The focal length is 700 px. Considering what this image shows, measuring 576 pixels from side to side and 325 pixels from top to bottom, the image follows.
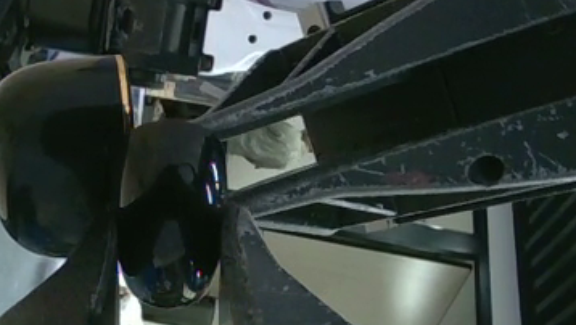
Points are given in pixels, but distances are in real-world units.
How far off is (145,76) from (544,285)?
12.463 ft

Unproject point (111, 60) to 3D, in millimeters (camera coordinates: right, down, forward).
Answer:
(-36, -21, 137)

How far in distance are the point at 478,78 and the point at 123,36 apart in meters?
0.357

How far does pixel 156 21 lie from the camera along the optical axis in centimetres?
49.6

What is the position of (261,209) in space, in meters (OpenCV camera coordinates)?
(-0.008, 0.013, 0.189)

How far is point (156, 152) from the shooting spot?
0.127m

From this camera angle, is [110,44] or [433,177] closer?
[433,177]

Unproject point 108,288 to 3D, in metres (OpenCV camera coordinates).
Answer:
(-0.027, 0.019, 0.102)

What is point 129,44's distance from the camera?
0.497 metres

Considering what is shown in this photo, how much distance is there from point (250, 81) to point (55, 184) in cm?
8.6

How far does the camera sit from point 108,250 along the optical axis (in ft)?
0.375

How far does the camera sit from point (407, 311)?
4473 mm

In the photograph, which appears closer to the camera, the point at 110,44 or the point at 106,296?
the point at 106,296

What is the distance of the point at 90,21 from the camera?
1.675 ft

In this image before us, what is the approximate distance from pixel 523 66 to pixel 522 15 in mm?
14

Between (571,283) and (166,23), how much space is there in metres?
3.621

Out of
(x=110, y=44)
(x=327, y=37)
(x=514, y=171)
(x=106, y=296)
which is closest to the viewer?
(x=106, y=296)

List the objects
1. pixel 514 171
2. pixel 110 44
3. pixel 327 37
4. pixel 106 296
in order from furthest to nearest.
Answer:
pixel 110 44 > pixel 327 37 > pixel 514 171 > pixel 106 296

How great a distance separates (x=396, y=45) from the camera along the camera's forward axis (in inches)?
7.25

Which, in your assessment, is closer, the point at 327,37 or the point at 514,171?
the point at 514,171

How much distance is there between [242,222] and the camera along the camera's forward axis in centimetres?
13.7

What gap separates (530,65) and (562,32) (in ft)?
0.036

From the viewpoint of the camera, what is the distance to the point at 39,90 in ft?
0.432
